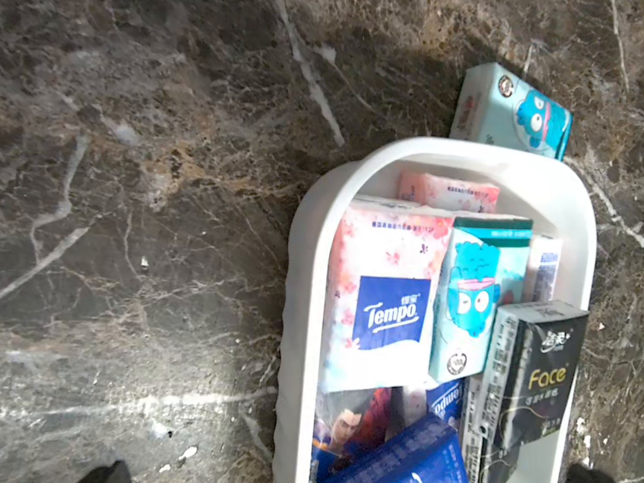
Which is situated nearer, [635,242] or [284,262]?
[284,262]

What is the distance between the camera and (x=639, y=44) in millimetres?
299

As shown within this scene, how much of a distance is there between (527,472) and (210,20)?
27.8cm

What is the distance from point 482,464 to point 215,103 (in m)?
0.21

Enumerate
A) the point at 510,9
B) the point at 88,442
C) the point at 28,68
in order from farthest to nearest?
the point at 510,9
the point at 88,442
the point at 28,68

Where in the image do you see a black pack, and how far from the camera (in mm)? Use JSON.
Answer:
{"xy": [543, 371], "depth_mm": 192}

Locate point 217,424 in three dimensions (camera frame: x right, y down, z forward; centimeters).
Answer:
(-5.2, 8.6, 21.9)

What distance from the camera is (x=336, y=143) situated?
22.0 cm

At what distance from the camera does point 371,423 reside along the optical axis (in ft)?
0.71

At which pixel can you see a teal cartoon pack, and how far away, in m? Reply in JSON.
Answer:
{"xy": [473, 301], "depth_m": 0.189}

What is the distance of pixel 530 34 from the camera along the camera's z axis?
256mm

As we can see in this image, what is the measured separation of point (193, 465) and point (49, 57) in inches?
7.08

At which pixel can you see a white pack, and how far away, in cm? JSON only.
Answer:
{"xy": [388, 307], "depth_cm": 17.1}

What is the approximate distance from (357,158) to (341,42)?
0.176 feet

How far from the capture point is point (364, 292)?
167mm

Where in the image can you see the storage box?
[299, 301]

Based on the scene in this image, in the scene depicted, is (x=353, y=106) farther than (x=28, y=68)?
Yes

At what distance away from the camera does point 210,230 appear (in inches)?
7.97

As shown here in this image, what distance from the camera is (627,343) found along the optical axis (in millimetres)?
356

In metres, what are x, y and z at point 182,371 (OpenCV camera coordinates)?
(-0.065, 0.058, 0.208)

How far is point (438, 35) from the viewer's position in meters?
0.23
